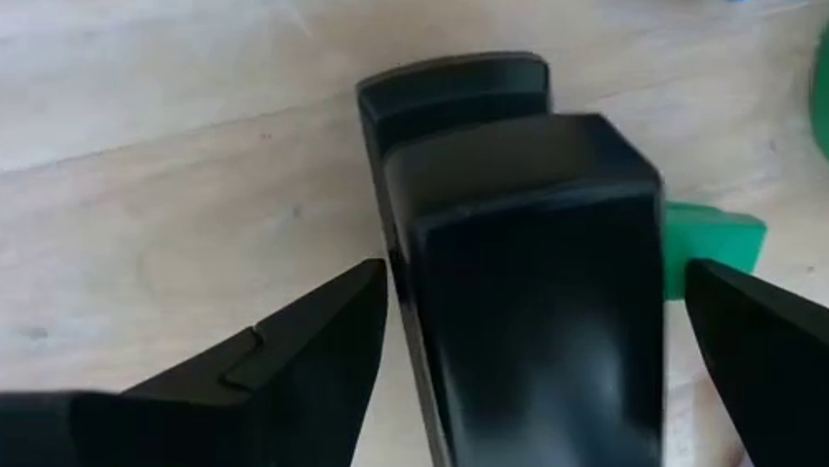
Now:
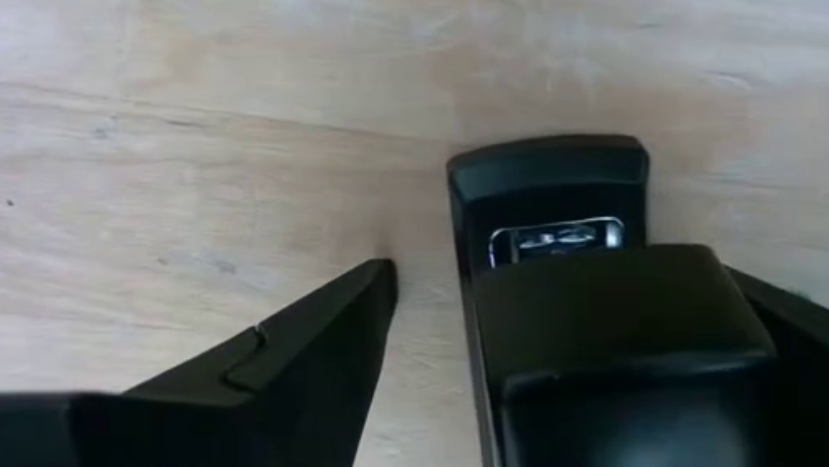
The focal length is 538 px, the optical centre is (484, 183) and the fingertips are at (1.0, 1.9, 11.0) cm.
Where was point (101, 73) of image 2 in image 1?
out of view
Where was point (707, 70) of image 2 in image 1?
out of view
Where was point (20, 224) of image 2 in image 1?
out of view
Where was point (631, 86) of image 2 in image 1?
[343, 7]
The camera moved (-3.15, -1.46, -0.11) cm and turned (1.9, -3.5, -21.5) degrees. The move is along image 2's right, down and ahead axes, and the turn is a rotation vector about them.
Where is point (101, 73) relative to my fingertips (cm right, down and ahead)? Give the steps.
In image 1: out of view, so can't triangulate
Estimated depth ≈ 9.1 cm
Right of the camera = (x - centre x) × depth / focal length = (101 - 484) × 9.1 / 538 = -6.5 cm
Down from the camera = (y - centre y) × depth / focal length = (73 - 183) × 9.1 / 538 = -1.9 cm
Offset = (right, down, depth) - fingertips = (-6.5, -1.9, 9.1) - (1.0, 1.9, 11.0) = (-7.5, -3.8, -1.9) cm
Would closing now pinch that exact spot? no
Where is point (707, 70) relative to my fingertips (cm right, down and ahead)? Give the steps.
In image 1: out of view, so can't triangulate
Estimated depth ≈ 9.1 cm
Right of the camera = (x - centre x) × depth / focal length = (707 - 484) × 9.1 / 538 = 3.8 cm
Down from the camera = (y - centre y) × depth / focal length = (70 - 183) × 9.1 / 538 = -1.9 cm
Offset = (right, down, depth) - fingertips = (3.8, -1.9, 9.1) - (1.0, 1.9, 11.0) = (2.8, -3.8, -1.9) cm
Would closing now pinch that exact spot? no
